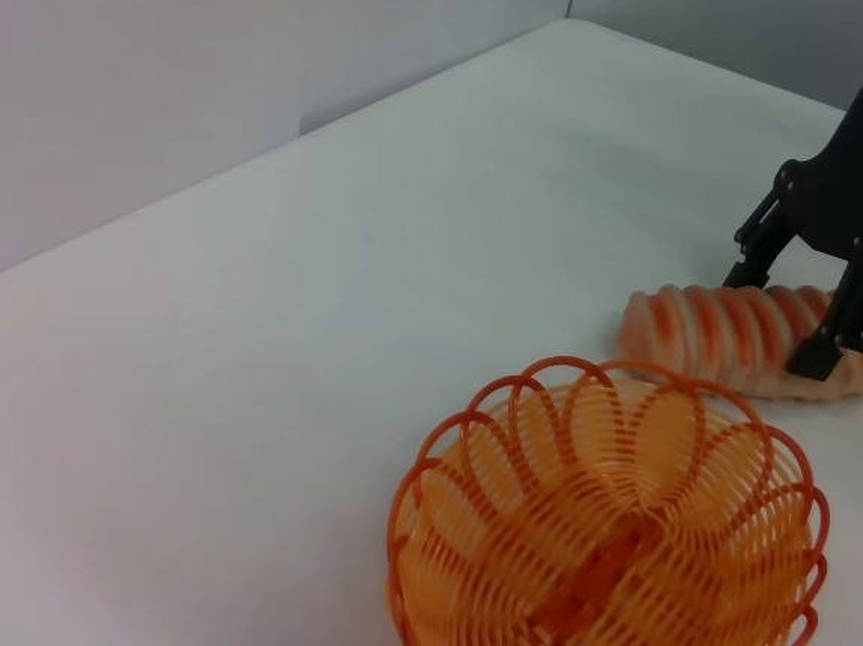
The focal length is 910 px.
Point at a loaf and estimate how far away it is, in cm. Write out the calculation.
Location: (707, 332)
Endpoints: (760, 290), (760, 398)
Apparent span = 398 − 290 = 108 px
Actual span ≈ 5.3 cm
Depth = focal length × actual span ÷ apparent span = 910 × 5.3 ÷ 108 = 44.7 cm
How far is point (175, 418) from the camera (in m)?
0.398
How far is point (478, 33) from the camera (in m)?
0.746
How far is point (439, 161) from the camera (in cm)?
61.3
